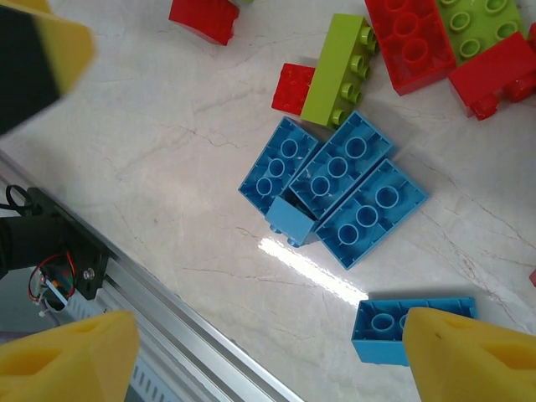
**would 40 cm of forward travel leave the gripper short of the metal base rail located at <167, 310>
(yes/no)**
no

**what's the forward distance to the single blue brick located at <381, 331> from the fingertips along the gripper's axis**
Looks like 6.6 cm.

**In this wrist-cam shot, is the metal base rail located at <167, 310> on the left or the right side of the fingers?**
That's left.

**how far should the hand go to the side and up or down to be in front of the single blue brick located at <381, 331>**
You'd go 6.4 cm to the right and 7.4 cm down.

